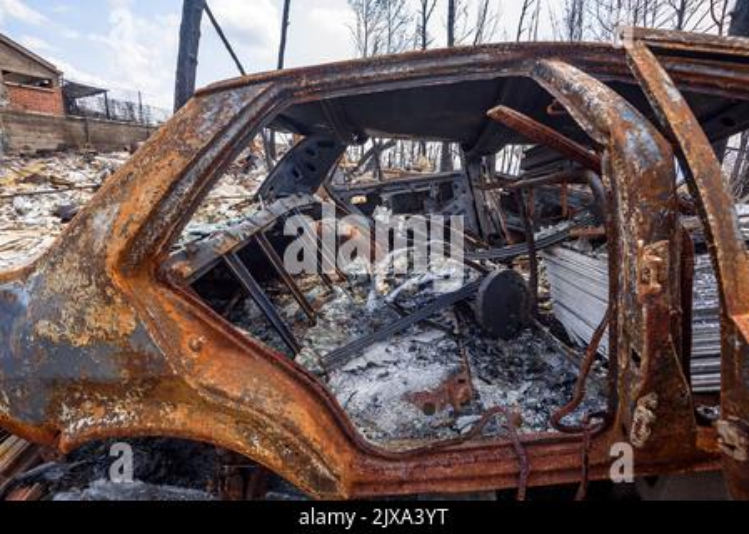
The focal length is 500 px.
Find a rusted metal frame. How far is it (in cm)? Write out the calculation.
Position in the image: (638, 262)
Opposite edges: (608, 89), (674, 456)
Apparent size = √((674 − 608)² + (456 − 89)²) = 373 px
Real size ≈ 103.0 cm
Depth = focal length × real size / apparent size = 500 × 103.0 / 373 = 138.1 cm
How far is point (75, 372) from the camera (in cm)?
154.0
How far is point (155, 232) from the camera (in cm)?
156.2
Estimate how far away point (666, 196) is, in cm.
135.9
